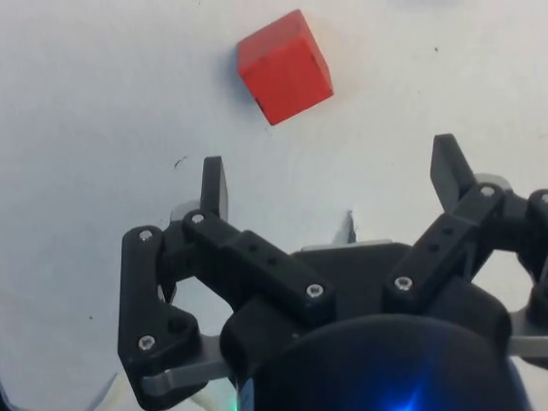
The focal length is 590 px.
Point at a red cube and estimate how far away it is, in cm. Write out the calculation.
Position in the image: (285, 66)
Endpoints: (262, 28), (303, 110)
Span in pixels = sqrt((303 - 262)^2 + (110 - 28)^2) = 92 px
True span ≈ 6.5 cm
Depth = focal length * true span / span in pixels = 590 * 6.5 / 92 = 41.7 cm
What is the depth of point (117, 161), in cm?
49.6
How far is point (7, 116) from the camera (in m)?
0.468
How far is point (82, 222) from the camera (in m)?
0.535
